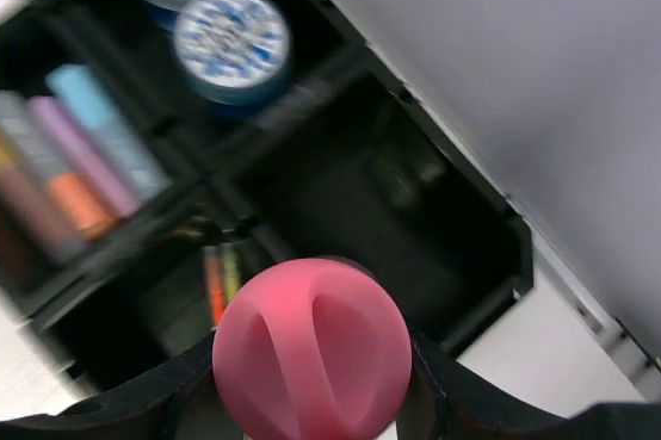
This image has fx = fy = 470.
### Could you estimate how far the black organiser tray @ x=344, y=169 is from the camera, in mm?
Approximately 335mm.

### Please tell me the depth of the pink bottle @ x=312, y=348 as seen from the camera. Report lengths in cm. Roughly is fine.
Approximately 10cm.

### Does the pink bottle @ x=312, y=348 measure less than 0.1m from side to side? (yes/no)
Yes.

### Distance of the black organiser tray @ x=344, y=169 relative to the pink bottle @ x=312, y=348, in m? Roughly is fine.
Approximately 0.25m.

